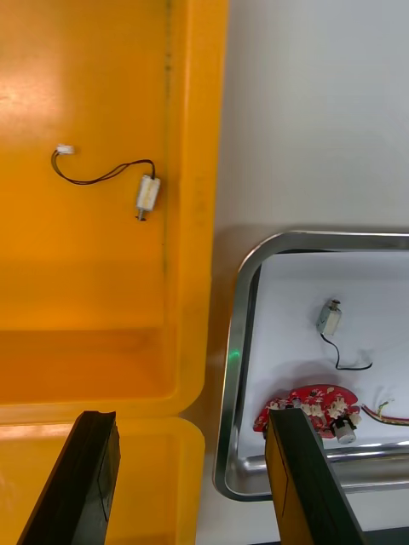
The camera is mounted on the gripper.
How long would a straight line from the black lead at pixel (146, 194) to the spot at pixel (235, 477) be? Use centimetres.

26.5 cm

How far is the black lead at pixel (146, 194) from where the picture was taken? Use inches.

8.0 in

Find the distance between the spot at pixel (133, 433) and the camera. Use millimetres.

203 mm

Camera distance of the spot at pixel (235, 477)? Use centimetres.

30.3 cm

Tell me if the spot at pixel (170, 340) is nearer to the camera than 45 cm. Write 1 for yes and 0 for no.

1

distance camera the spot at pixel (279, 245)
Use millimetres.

206 mm

